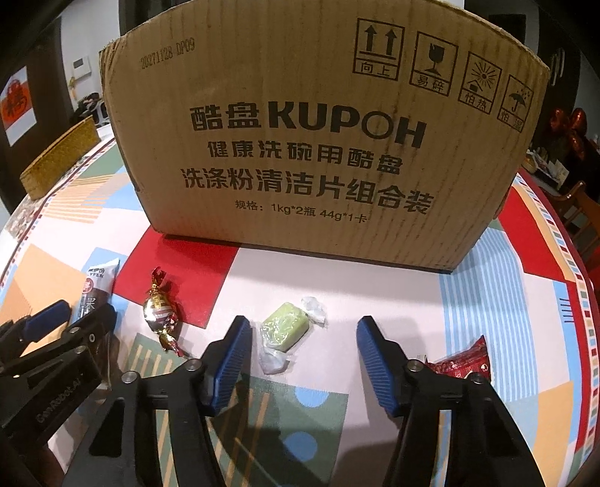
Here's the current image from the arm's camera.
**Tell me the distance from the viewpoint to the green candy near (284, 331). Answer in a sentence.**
The depth of the green candy near (284, 331) is 11.5cm.

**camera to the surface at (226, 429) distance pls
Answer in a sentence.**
The image puts the surface at (226, 429) at a depth of 8.9cm.

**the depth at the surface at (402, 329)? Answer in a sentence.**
From the viewpoint of this photo, the surface at (402, 329) is 12.4cm away.

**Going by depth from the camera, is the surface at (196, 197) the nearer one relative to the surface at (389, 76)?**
nope

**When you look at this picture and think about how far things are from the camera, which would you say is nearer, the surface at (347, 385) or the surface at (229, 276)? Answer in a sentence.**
Of the surface at (347, 385) and the surface at (229, 276), the shallower in depth is the surface at (347, 385).

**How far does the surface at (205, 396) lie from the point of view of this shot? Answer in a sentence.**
The surface at (205, 396) is at a depth of 6.3cm.

